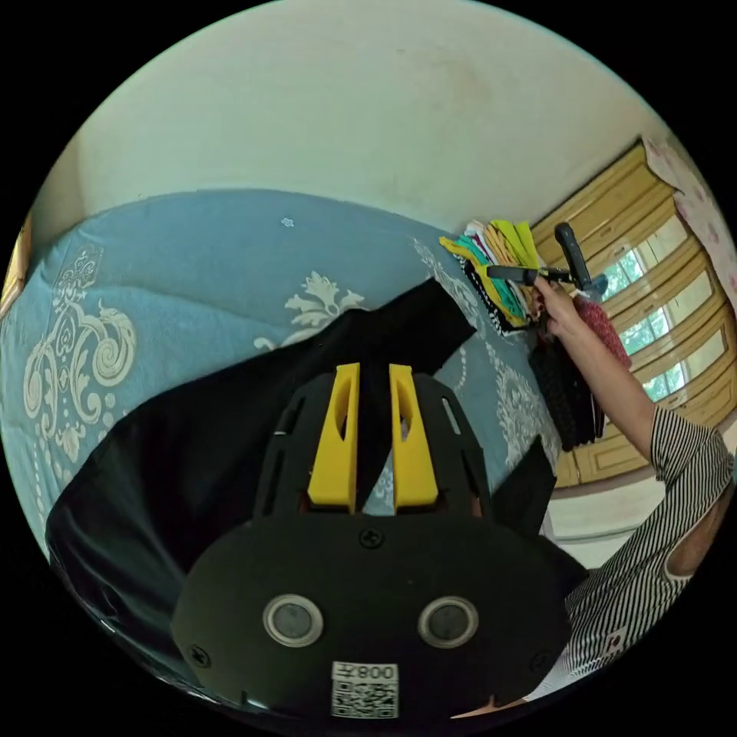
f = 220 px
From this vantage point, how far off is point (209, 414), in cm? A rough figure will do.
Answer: Approximately 24 centimeters.
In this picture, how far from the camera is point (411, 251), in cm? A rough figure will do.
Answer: That's 68 centimeters.
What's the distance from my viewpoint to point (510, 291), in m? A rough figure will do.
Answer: Point (510, 291) sits about 0.74 meters away.
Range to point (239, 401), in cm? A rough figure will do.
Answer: 27 centimeters or so.
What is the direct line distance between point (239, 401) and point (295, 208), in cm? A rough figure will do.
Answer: The distance is about 52 centimeters.
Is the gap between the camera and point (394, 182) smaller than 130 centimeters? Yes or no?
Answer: Yes
